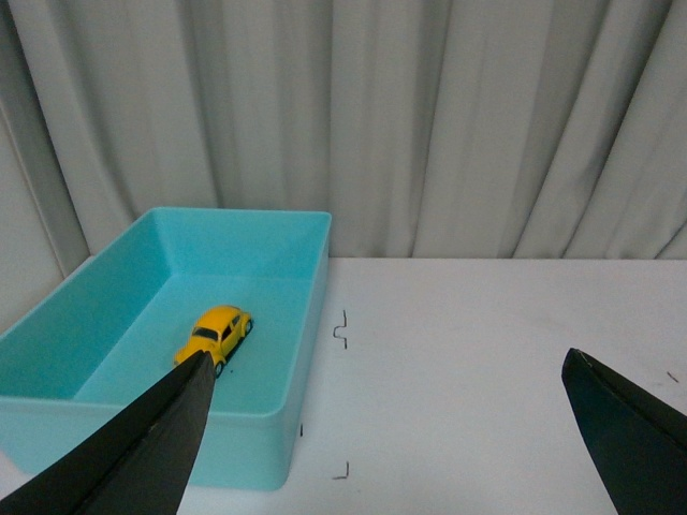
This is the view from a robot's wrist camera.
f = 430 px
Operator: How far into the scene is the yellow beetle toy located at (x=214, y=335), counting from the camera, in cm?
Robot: about 41.5 cm
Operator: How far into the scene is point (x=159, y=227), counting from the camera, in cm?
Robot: about 53.2 cm
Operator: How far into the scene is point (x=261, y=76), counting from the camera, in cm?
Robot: about 46.5 cm
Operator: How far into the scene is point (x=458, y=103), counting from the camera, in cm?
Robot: about 47.2 cm
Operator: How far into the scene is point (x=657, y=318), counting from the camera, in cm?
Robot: about 52.4 cm
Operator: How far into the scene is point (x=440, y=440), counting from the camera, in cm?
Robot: about 37.5 cm
